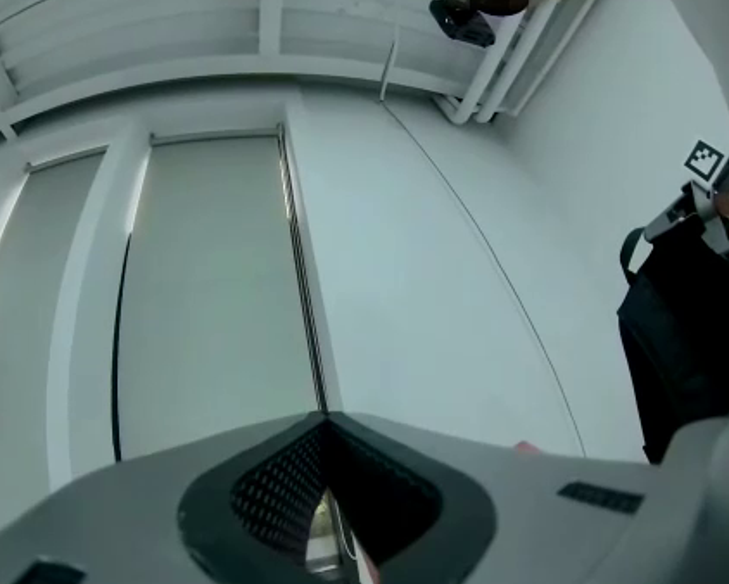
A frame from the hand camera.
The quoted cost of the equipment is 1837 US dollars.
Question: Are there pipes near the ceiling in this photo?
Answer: Yes, there are white pipes near the ceiling.

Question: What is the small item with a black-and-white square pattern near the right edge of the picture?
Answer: It appears to be a printed square fiducial marker.

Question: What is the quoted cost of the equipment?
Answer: The quoted cost of the equipment is 1837 US dollars.

Question: Quick one: depth of the pale roller blind at pixel (202, 284)? (Unit: centimetres) A rough figure will do.
Answer: The camera is 86 centimetres from the pale roller blind at pixel (202, 284).

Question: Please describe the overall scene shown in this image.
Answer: The image shows the upper part of a pale indoor room, viewed through a wide-angle lens. Tall windows covered by blinds stand on the left, a plain wall with a thin cable fills the middle, and a black bag-like item is visible on the right. Part of a grey gripper occupies the bottom of the view.

Question: Can you measure the pale roller blind at pixel (202, 284) to the white wall at pixel (446, 232)? (Unit: centimetres) A rough figure will do.
Answer: I get 97 centimetres.

